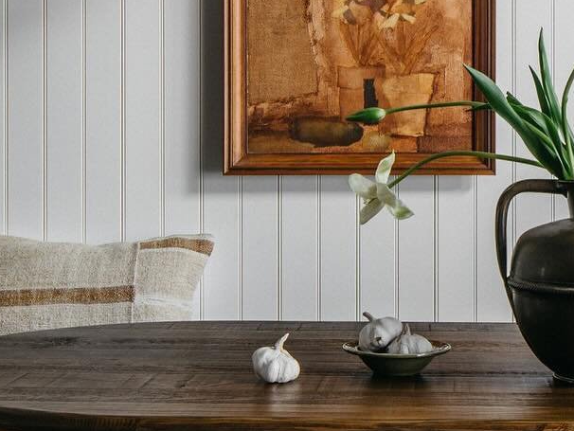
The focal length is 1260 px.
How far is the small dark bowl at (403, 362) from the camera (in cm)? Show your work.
Edge pixels: (342, 349), (451, 349)
True size ≈ 15.3 cm
Size in the image = 451 - 342 = 109 px
Distance = focal length × true size / size in the image = 1260 × 15.3 / 109 = 176.9 cm
